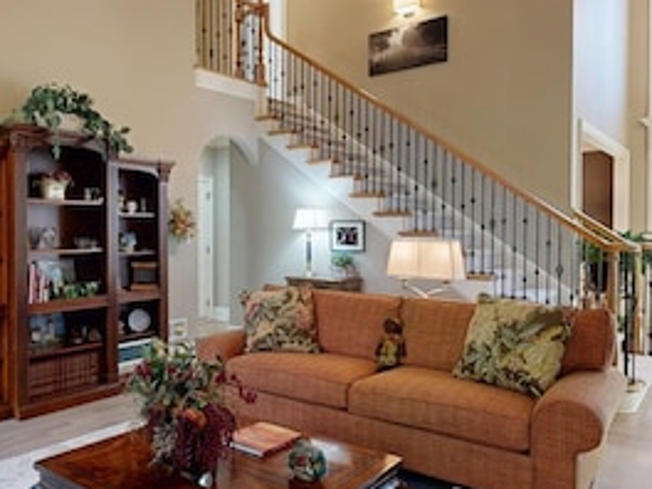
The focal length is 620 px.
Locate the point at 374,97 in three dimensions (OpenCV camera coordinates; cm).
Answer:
(45, -168, 726)

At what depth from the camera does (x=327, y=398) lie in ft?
11.0

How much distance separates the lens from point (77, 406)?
13.5 ft

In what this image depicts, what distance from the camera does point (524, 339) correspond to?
10.7 ft

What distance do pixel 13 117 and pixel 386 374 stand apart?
2984 mm

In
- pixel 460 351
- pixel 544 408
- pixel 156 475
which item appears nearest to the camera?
pixel 156 475

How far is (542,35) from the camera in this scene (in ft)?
21.0

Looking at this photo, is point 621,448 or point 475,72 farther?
point 475,72

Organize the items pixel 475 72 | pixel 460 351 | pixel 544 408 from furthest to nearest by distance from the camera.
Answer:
pixel 475 72 > pixel 460 351 > pixel 544 408

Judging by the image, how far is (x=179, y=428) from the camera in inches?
81.0

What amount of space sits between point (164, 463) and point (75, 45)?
3.56 meters

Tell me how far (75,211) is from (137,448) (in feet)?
9.09

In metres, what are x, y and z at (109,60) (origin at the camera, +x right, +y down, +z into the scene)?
(-1.79, -1.51, 4.75)

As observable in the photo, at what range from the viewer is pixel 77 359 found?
4210mm

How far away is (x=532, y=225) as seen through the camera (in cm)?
647

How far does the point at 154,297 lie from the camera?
488cm

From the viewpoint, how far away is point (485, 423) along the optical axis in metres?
2.93

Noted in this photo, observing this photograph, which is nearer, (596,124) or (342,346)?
(342,346)

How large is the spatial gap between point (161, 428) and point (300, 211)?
4.57 metres

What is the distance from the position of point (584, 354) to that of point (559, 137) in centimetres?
345

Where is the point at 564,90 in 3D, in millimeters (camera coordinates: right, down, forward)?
(2077, -1438, 6311)

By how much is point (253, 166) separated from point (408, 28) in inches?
90.2

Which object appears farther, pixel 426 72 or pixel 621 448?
pixel 426 72
